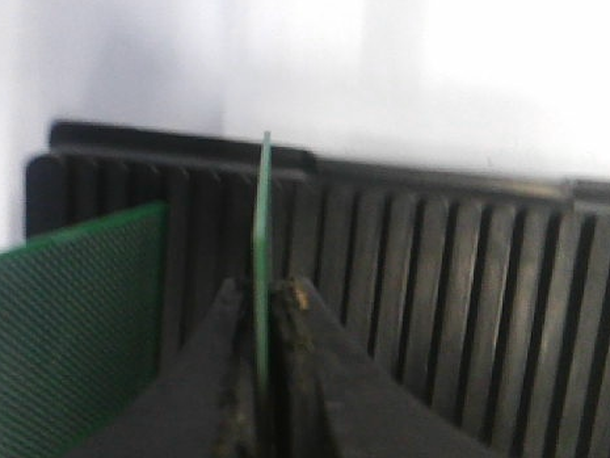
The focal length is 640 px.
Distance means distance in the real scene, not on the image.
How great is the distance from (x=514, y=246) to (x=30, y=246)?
131 millimetres

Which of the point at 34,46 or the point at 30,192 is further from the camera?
the point at 34,46

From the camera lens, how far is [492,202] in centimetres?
19.0

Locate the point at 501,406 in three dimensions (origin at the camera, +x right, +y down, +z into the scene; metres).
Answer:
(0.057, 0.051, 0.199)

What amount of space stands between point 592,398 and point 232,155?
132 millimetres

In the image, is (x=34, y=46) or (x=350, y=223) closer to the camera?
(x=350, y=223)

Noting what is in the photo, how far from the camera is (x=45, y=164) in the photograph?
0.618 ft

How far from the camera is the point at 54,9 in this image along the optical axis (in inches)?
8.56

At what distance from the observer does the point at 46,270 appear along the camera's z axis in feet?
0.493

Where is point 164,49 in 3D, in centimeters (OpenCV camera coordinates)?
(-4.9, -6.3, 21.8)

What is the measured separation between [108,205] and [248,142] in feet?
0.179

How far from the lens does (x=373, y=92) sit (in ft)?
0.715

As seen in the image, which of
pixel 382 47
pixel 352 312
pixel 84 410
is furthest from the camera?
pixel 382 47

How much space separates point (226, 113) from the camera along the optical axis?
221 millimetres

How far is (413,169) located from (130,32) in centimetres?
10.9

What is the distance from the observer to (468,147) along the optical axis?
0.219 meters

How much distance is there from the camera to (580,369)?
0.643ft

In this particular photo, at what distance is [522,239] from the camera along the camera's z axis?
7.42 inches

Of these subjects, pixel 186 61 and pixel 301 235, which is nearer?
pixel 301 235

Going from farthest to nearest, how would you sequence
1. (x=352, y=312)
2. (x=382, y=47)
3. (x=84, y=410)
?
(x=382, y=47)
(x=352, y=312)
(x=84, y=410)

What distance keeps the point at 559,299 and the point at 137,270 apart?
0.396 feet

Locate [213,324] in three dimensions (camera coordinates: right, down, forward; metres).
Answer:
(-0.015, 0.015, 0.104)

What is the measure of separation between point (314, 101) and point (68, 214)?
0.292 ft
